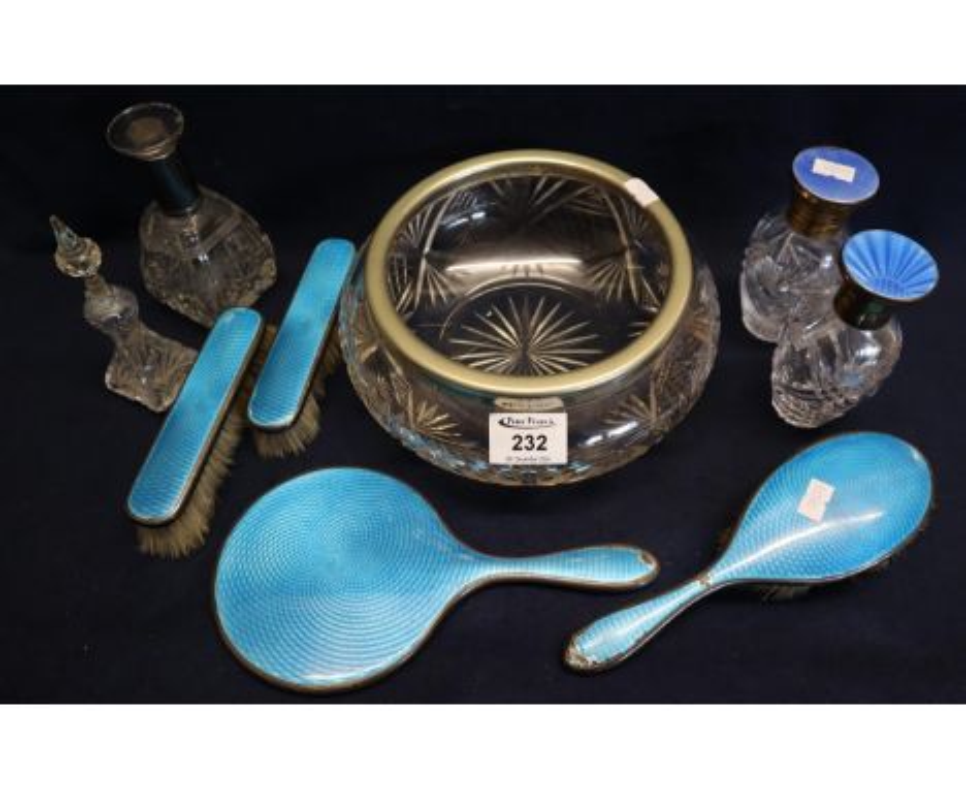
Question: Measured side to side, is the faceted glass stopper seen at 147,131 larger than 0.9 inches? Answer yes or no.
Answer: yes

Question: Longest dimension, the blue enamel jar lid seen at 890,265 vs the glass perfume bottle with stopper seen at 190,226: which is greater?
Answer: the glass perfume bottle with stopper

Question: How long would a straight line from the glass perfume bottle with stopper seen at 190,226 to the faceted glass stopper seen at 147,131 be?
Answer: 3.1 inches

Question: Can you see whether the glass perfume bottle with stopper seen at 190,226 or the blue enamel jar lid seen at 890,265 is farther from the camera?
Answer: the glass perfume bottle with stopper

